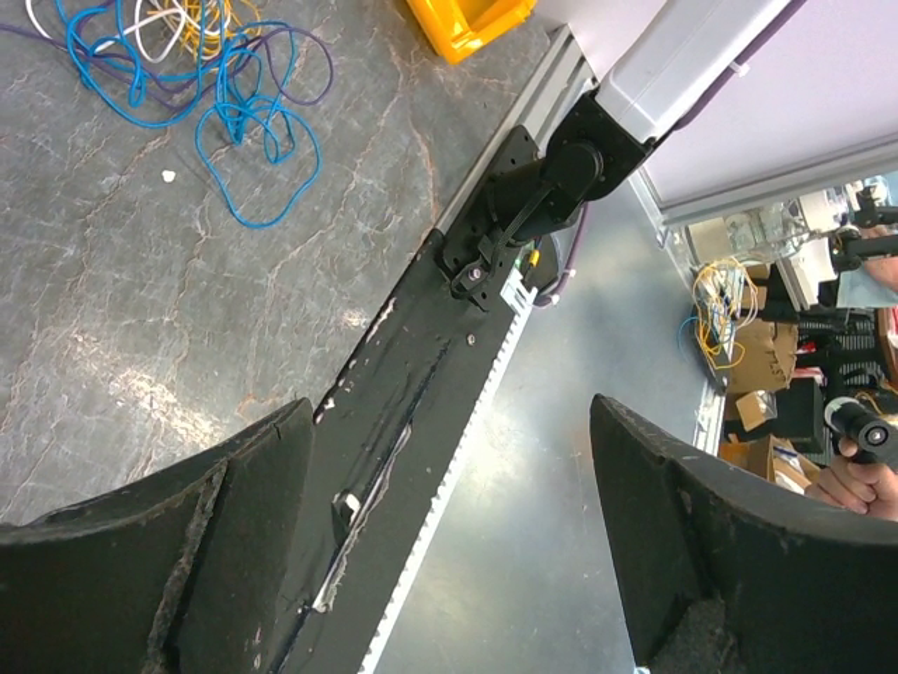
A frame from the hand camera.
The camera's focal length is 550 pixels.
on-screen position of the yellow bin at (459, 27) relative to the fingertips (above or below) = above
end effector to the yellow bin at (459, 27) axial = 0.386 m
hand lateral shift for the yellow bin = right by 0.006 m
